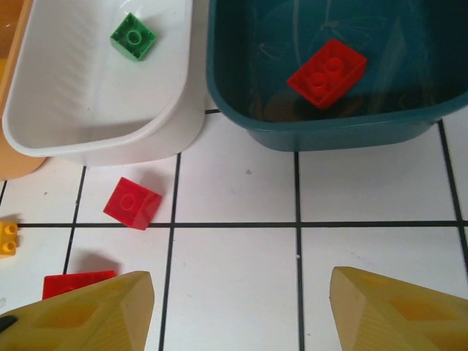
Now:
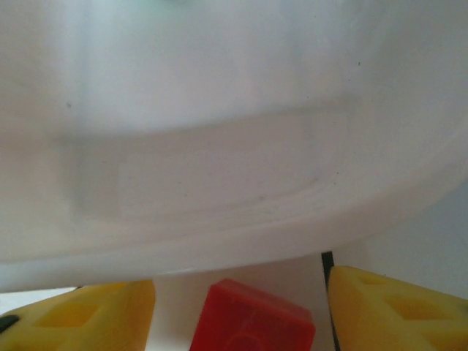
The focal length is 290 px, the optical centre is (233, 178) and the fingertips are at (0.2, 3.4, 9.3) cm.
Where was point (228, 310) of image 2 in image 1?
[125, 187]
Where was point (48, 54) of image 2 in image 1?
[83, 85]
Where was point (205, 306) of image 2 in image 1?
[117, 184]
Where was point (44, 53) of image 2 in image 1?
[83, 83]
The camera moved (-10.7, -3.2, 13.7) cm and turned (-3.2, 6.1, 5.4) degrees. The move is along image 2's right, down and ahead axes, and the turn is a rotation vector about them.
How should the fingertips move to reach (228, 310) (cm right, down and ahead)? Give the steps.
Match in image 1: (125, 187)
Lens distortion: small
Without the rotation = (125, 187) rotated by (3.2, -6.1, -5.4) degrees = (89, 183)
Parallax in x = 89 - 228 = -139 px
Pixels from centre = 89 - 233 = -144 px
Depth = (focal length · move right - pixels from centre · move ahead) / parallax = (290 · (-10.7) - (-144) · 13.7) / (-139) = (-3103 - (-1972.8)) / (-139) = -1130.2 / (-139) = 8.1 cm
Right of the camera = (x - centre x) · depth / focal length = (228 - 233) · 8.1 / 290 = -0.1 cm
Down from the camera = (y - centre y) · depth / focal length = (310 - 178) · 8.1 / 290 = 3.7 cm
From the fingertips = (right, down, depth) - fingertips = (-0.1, 3.7, 8.1) - (0.2, 3.4, 9.3) = (-0.3, 0.3, -1.2) cm
Between the fingers? yes
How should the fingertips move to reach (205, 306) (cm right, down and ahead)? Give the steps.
Match in image 1: (117, 184)
Lens distortion: small
Without the rotation = (117, 184) rotated by (3.2, -6.1, -5.4) degrees = (80, 181)
Parallax in x = 80 - 205 = -125 px
Pixels from centre = 80 - 233 = -153 px
Depth = (focal length · move right - pixels from centre · move ahead) / parallax = (290 · (-10.7) - (-153) · 13.7) / (-125) = (-3103 - (-2096.1)) / (-125) = -1006.9 / (-125) = 8.1 cm
Right of the camera = (x - centre x) · depth / focal length = (205 - 233) · 8.1 / 290 = -0.8 cm
Down from the camera = (y - centre y) · depth / focal length = (306 - 178) · 8.1 / 290 = 3.6 cm
From the fingertips = (right, down, depth) - fingertips = (-0.8, 3.6, 8.1) - (0.2, 3.4, 9.3) = (-1.0, 0.2, -1.2) cm
Between the fingers? yes
